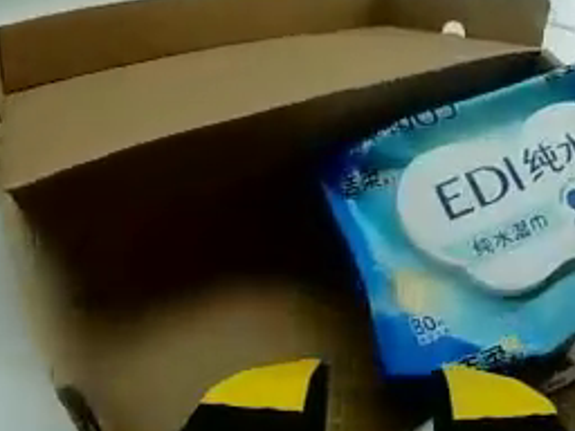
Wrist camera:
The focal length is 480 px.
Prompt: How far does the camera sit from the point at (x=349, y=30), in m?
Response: roughly 0.336 metres

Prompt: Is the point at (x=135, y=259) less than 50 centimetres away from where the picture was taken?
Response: yes

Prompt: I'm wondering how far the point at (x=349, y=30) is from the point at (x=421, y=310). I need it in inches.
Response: roughly 9.6 inches

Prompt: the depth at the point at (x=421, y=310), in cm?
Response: roughly 16.8 centimetres

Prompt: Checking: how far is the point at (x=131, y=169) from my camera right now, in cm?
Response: roughly 15.4 centimetres

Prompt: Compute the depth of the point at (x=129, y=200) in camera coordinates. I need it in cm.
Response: roughly 16.4 centimetres

